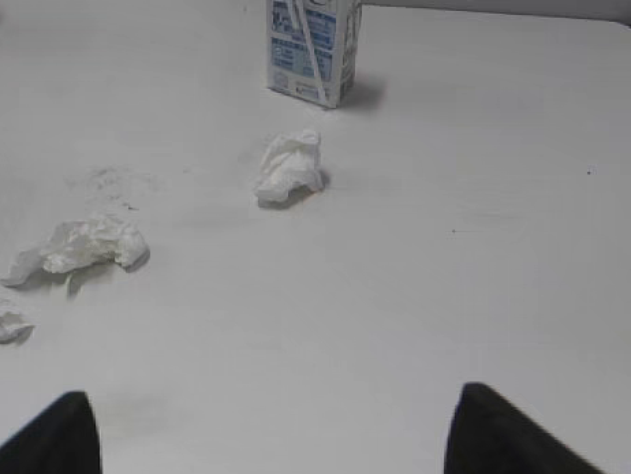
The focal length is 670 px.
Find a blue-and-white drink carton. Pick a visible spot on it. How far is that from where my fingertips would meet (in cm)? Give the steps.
Where the fingertips would meet: pixel (277, 443), depth ~ 12.1 cm
Blue-and-white drink carton: pixel (313, 51), depth ~ 47.7 cm
Forward = object depth - fingertip depth = 47.7 - 12.1 = 35.6 cm
Right of the fingertips ~ 2.2 cm
Down from the fingertips ~ -20.4 cm
Distance = sqrt(forward**2 + right**2 + down**2) = sqrt(35.6**2 + 2.2**2 + (-20.4)**2) = 41.1 cm
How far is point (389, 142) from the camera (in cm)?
48.0
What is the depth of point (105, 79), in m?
0.528
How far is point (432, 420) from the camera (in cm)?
33.6
